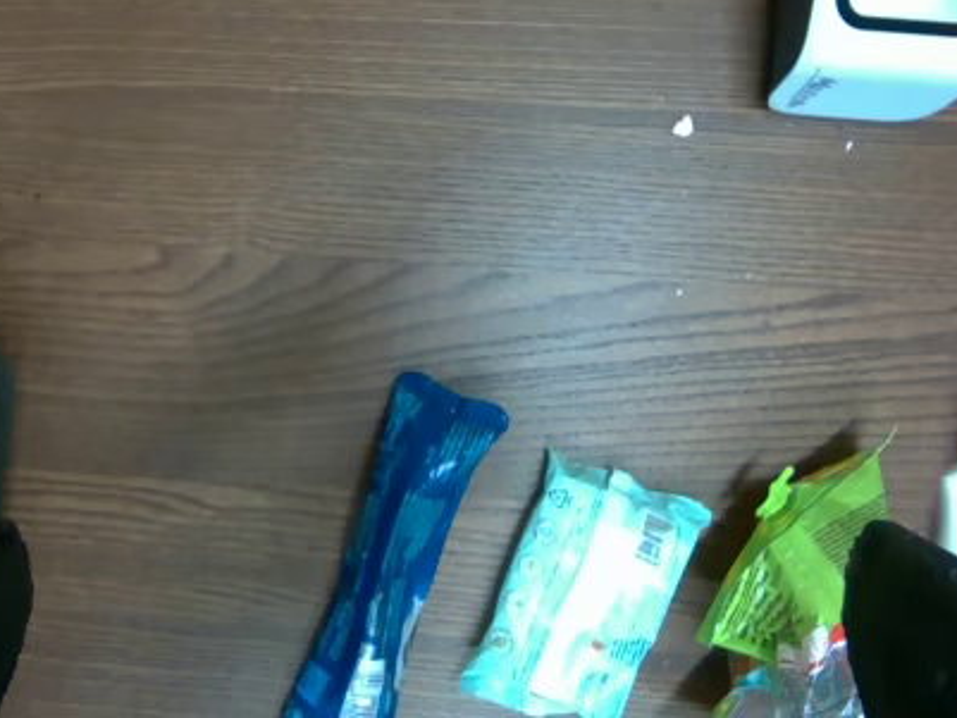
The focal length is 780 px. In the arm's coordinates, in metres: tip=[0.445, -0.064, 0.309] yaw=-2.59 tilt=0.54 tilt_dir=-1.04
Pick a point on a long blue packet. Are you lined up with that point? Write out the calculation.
Long blue packet: pixel (447, 428)
Going straight down, the gripper lands at: (415, 410)
Gap right in the picture ≈ 0.016 m
Gap up in the picture ≈ -0.009 m
Picture right, in the arm's axes = (cos(yaw), sin(yaw)) = (cos(-2.59), sin(-2.59)) = (-0.852, -0.524)
Picture up, in the arm's axes = (-sin(yaw), cos(yaw)) = (0.524, -0.852)
Move = gap right × picture right + gap up × picture up = 0.016 × (-0.852, -0.524) + (-0.009) × (0.524, -0.852) = (-0.018, -0.001) m
New position = tip + move = (0.445, -0.064) + (-0.018, -0.001) = (0.427, -0.065) m
Length of the move = √((-0.018)² + (-0.001)²) = 0.018 m
Lined up (within 0.02 m)? 0.018 < 0.02, so yes
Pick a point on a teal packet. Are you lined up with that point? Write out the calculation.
Teal packet: pixel (609, 537)
Going straight down, the gripper lands at: (415, 410)
Gap right in the picture ≈ 0.094 m
Gap up in the picture ≈ -0.060 m
Picture right, in the arm's axes = (cos(yaw), sin(yaw)) = (cos(-2.59), sin(-2.59)) = (-0.852, -0.524)
Picture up, in the arm's axes = (-sin(yaw), cos(yaw)) = (0.524, -0.852)
Move = gap right × picture right + gap up × picture up = 0.094 × (-0.852, -0.524) + (-0.060) × (0.524, -0.852) = (-0.112, 0.002) m
New position = tip + move = (0.445, -0.064) + (-0.112, 0.002) = (0.333, -0.062) m
Length of the move = √((-0.112)² + 0.002²) = 0.112 m
Lined up (within 0.02 m)? 0.112 ≥ 0.02, so no
